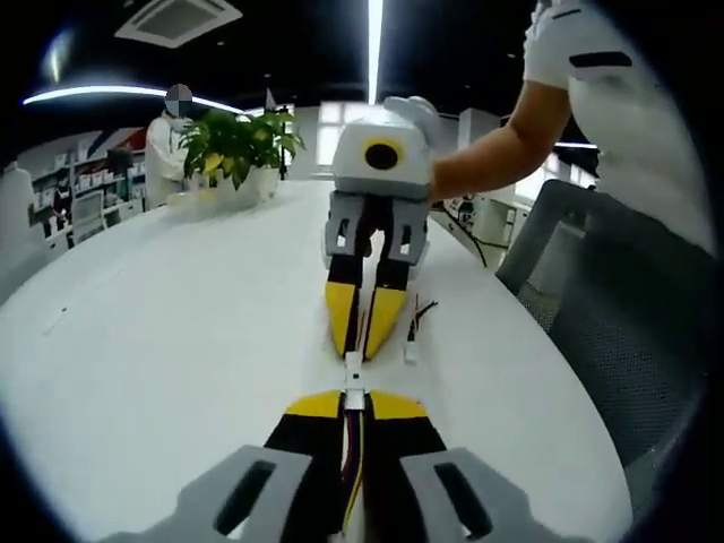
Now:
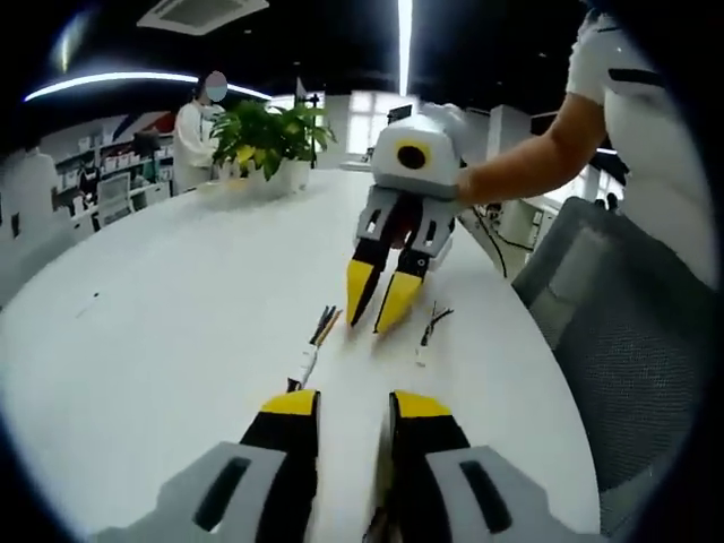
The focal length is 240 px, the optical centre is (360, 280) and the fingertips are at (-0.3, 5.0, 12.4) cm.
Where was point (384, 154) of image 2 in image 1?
[350, 154]
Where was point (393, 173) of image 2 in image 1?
[361, 176]
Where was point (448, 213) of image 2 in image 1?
[421, 215]
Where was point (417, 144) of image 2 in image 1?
[387, 141]
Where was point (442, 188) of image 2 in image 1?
[416, 188]
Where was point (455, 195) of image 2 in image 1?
[427, 194]
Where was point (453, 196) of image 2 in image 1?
[425, 196]
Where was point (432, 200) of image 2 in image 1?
[403, 202]
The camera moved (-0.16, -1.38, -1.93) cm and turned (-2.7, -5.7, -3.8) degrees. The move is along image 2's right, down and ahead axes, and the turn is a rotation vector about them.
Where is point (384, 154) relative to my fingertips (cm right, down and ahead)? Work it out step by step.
Match in image 1: (350, 154)
Lens distortion: too large to triangulate
Depth by eye ≈ 17.1 cm
Right of the camera ≈ 1.9 cm
Down from the camera ≈ -10.0 cm
Offset = (right, down, depth) - fingertips = (1.9, -10.0, 17.1) - (-0.3, 5.0, 12.4) = (2.2, -15.0, 4.7) cm
If I closed now, would that point be between the fingertips? no
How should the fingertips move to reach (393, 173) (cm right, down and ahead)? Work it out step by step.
Match in image 1: (361, 176)
Lens distortion: too large to triangulate
Depth by eye ≈ 18.1 cm
Right of the camera ≈ 2.6 cm
Down from the camera ≈ -8.7 cm
Offset = (right, down, depth) - fingertips = (2.6, -8.7, 18.1) - (-0.3, 5.0, 12.4) = (2.9, -13.7, 5.7) cm
If I closed now, would that point be between the fingertips? no
